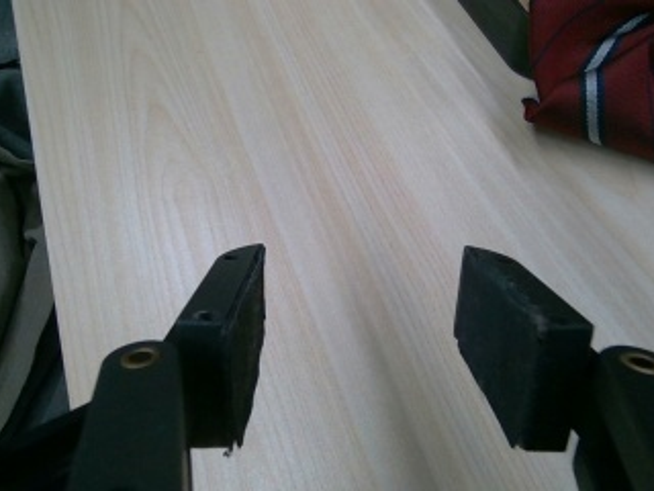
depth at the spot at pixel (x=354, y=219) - 18.6 centimetres.
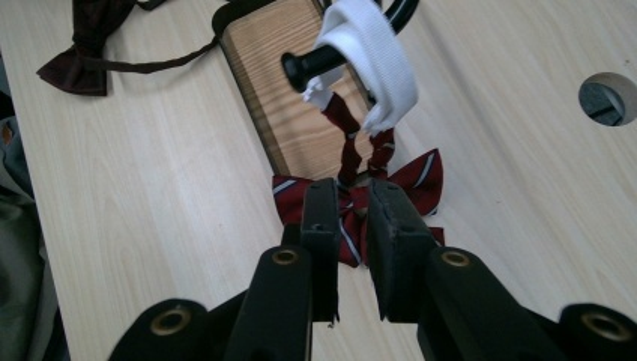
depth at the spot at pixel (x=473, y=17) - 30.4 centimetres.
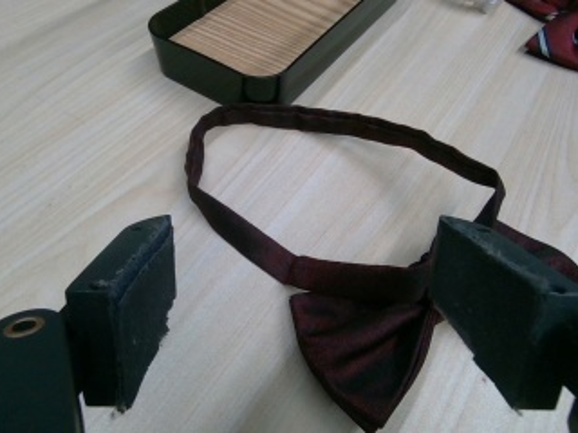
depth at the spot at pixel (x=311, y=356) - 15.4 centimetres.
